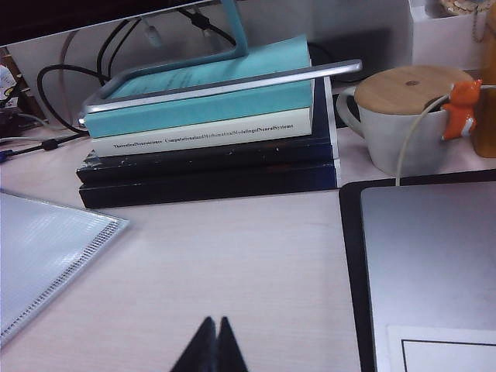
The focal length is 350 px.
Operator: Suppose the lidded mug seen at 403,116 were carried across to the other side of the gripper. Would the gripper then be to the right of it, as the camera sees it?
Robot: yes
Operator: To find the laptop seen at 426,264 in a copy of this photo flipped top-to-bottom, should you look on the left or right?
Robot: right
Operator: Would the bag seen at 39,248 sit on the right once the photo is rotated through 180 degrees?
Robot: yes
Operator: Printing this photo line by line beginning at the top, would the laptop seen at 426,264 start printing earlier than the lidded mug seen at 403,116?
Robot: no
